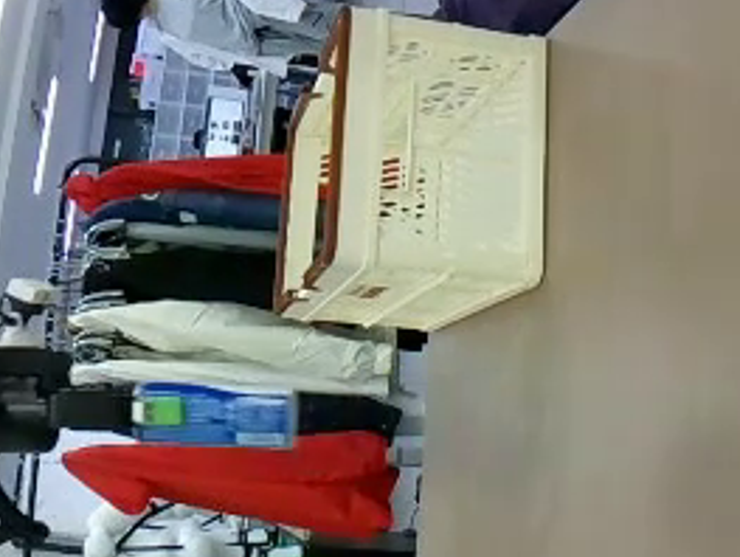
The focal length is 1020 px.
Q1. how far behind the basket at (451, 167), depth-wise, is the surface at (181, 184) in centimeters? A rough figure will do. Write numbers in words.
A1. One hundred forty-six centimetres.

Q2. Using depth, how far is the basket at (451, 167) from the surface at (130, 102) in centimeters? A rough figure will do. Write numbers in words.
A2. Six hundred seven centimetres.

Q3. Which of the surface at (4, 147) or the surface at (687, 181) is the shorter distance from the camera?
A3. The surface at (687, 181).

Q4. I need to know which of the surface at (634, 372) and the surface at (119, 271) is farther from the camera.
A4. The surface at (119, 271).

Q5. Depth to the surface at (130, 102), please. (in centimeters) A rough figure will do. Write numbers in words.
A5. Six hundred sixty-six centimetres.

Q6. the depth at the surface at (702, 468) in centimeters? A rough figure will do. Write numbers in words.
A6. Sixty-two centimetres.

